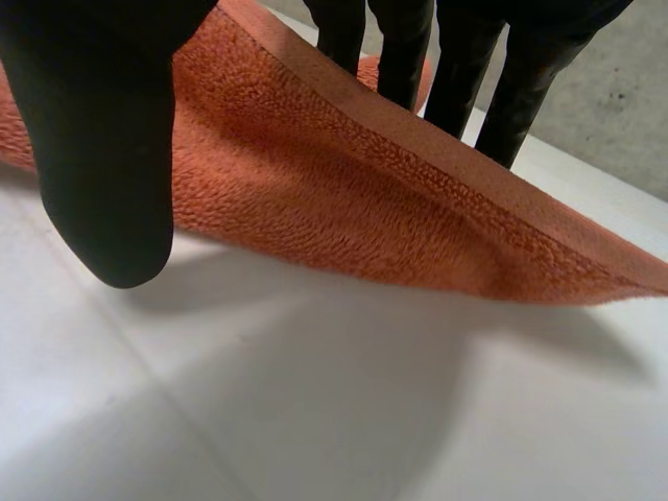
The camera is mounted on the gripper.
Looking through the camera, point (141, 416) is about 0.16 m away.
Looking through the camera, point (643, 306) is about 0.29 m away.
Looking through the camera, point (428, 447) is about 0.18 m away.
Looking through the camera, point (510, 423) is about 0.20 m away.
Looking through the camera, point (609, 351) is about 0.25 m away.
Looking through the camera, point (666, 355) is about 0.26 m away.
